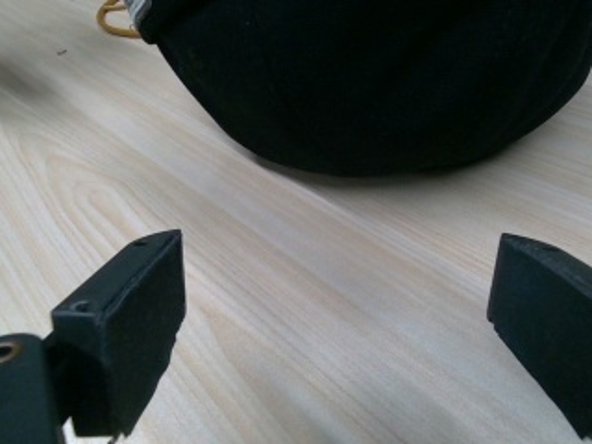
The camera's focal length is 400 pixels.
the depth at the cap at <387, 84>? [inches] 5.6
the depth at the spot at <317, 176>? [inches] 7.7
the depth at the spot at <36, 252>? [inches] 7.3
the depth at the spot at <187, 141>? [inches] 9.0
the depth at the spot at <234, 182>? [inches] 7.9
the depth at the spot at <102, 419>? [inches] 2.6
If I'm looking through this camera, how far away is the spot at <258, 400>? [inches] 5.0
